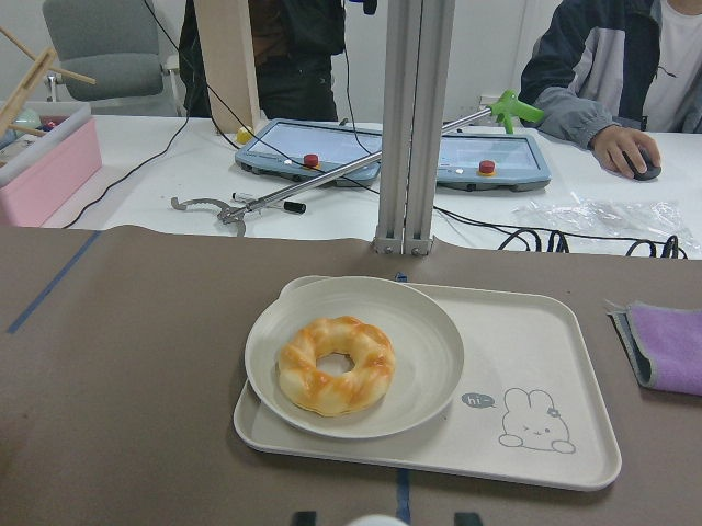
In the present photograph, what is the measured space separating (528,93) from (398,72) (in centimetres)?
93.0

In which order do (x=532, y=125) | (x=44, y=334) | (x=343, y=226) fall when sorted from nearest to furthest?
(x=44, y=334)
(x=343, y=226)
(x=532, y=125)

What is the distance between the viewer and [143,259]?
62.5 centimetres

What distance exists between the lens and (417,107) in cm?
52.1

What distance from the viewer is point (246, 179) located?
1028 mm

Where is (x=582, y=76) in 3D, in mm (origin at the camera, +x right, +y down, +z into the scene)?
(577, -474, 1271)

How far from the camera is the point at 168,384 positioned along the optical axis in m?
0.467

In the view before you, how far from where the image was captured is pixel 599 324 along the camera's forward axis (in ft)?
1.752

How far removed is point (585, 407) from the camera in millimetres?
445

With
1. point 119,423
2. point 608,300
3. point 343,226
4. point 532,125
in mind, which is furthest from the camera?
point 532,125

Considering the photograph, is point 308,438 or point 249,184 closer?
point 308,438

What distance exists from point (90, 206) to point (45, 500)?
2.223 feet

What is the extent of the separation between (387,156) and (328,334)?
21.0 centimetres

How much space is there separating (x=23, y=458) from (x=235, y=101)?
94.0 centimetres

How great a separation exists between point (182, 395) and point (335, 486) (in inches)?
6.44

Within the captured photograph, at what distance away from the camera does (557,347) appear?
50.3cm

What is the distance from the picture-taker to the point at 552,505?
375mm

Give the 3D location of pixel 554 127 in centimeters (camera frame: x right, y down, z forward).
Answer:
(47.3, -32.3, 118.9)

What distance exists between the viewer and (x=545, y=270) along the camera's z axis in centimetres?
61.0

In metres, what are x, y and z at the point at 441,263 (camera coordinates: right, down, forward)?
(0.109, -0.003, 0.618)

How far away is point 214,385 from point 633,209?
2.645 ft

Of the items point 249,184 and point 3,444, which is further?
point 249,184
